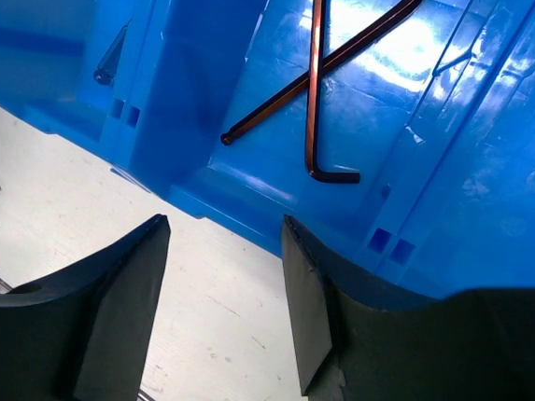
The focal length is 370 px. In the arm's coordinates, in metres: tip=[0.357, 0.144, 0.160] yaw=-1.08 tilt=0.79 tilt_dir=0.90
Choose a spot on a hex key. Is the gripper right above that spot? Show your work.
Hex key: at (336, 60)
Where the gripper would land: (302, 173)
Gap right in the picture ≈ 0.024 m
Gap up in the picture ≈ 0.080 m
Picture right, in the arm's axes = (cos(yaw), sin(yaw)) = (cos(-1.08), sin(-1.08)) = (0.471, -0.882)
Picture up, in the arm's axes = (-sin(yaw), cos(yaw)) = (0.882, 0.471)
Move = gap right × picture right + gap up × picture up = 0.024 × (0.471, -0.882) + 0.080 × (0.882, 0.471) = (0.082, 0.017) m
Target = tip + move = (0.357, 0.144) + (0.082, 0.017) = (0.439, 0.161) m
Distance to move = √(0.082² + 0.017²) = 0.084 m
Lined up (within 0.02 m)? 0.084 ≥ 0.02, so no
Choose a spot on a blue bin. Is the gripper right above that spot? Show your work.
Blue bin: at (417, 109)
Where the gripper would land: (302, 173)
Gap right in the picture ≈ 0.076 m
Gap up in the picture ≈ 0.048 m
Picture right, in the arm's axes = (cos(yaw), sin(yaw)) = (cos(-1.08), sin(-1.08)) = (0.471, -0.882)
Picture up, in the arm's axes = (-sin(yaw), cos(yaw)) = (0.882, 0.471)
Move = gap right × picture right + gap up × picture up = 0.076 × (0.471, -0.882) + 0.048 × (0.882, 0.471) = (0.078, -0.044) m
Target = tip + move = (0.357, 0.144) + (0.078, -0.044) = (0.435, 0.100) m
Distance to move = √(0.078² + (-0.044)²) = 0.090 m
Lined up (within 0.02 m)? 0.090 ≥ 0.02, so no
